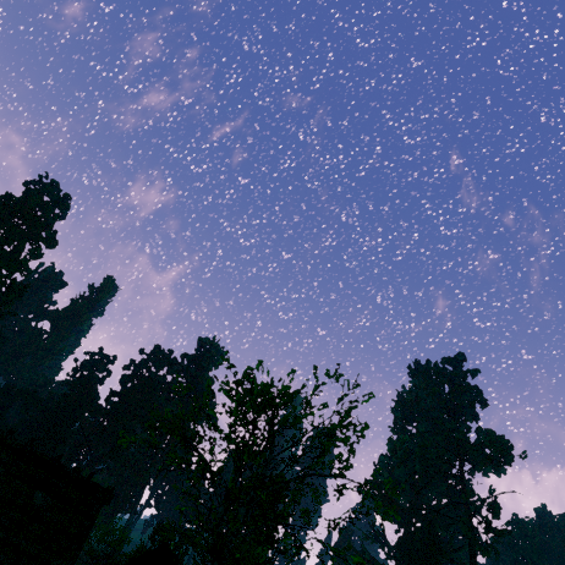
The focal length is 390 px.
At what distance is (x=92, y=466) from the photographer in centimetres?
7340

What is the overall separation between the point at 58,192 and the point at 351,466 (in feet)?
269

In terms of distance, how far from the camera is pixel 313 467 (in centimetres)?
1939

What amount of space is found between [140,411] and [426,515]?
198ft

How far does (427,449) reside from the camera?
228 feet

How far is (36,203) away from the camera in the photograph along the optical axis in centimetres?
7066

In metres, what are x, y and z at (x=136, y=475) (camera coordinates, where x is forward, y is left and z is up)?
(75.48, 28.41, -37.72)

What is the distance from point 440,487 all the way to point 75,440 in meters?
70.0

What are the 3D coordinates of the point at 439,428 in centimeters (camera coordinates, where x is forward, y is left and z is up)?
(7393, -2998, -2795)

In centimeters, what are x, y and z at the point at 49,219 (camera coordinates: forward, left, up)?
(7568, 4486, 1199)

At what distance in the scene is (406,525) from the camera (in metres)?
69.0

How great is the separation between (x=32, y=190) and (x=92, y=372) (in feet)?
122

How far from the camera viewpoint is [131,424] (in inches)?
3087

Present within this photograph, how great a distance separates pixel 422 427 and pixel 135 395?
2214 inches

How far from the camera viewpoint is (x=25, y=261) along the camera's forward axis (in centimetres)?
6831

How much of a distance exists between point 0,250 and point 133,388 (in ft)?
109

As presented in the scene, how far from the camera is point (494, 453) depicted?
66040mm

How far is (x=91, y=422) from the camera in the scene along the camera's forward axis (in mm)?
73388
